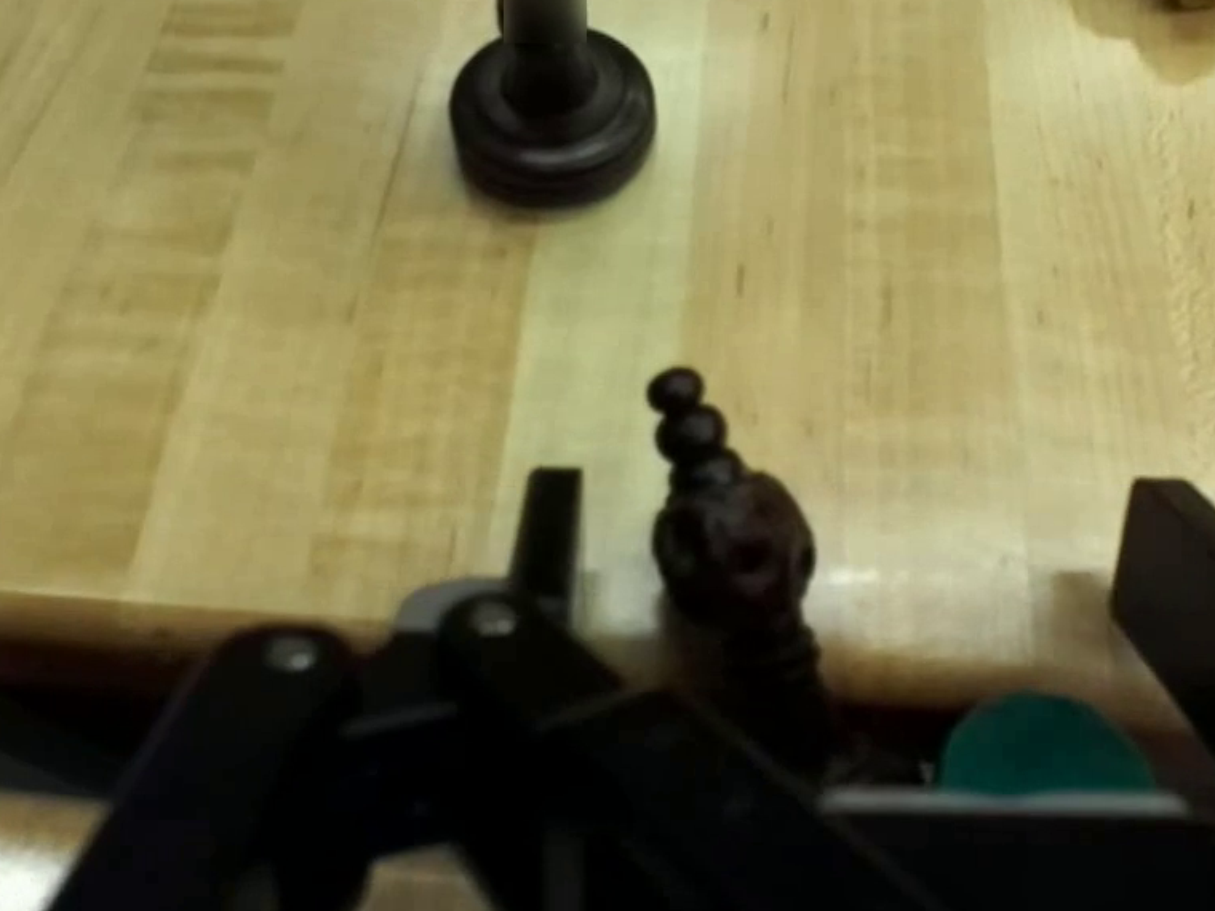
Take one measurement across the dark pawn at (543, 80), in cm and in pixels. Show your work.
Actual span: about 3.5 cm
Edges: (473, 54), (656, 124)
Span in pixels = sqrt((656 - 473)^2 + (124 - 54)^2) = 196 px
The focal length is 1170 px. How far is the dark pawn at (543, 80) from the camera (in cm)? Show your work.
Distance from the camera = focal length * actual span / span in pixels = 1170 * 3.5 / 196 = 20.9 cm
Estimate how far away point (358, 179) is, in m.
0.210
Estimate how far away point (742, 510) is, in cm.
15.0
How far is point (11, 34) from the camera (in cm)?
23.0
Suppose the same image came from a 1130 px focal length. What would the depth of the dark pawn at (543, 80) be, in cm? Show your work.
Distance from the camera = focal length * actual span / span in pixels = 1130 * 3.5 / 196 = 20.2 cm
